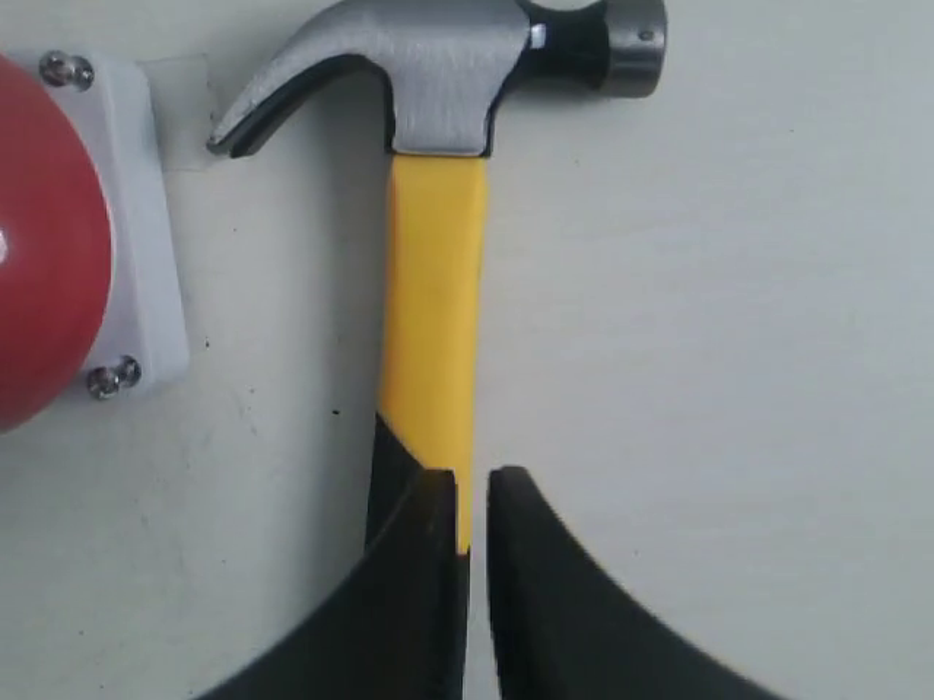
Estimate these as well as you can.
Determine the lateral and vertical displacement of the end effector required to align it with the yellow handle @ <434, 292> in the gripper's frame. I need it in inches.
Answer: 0.3 to the left, 0.7 up
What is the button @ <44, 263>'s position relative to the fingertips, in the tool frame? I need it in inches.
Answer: 3.4 to the left, 1.3 up, 1.7 forward
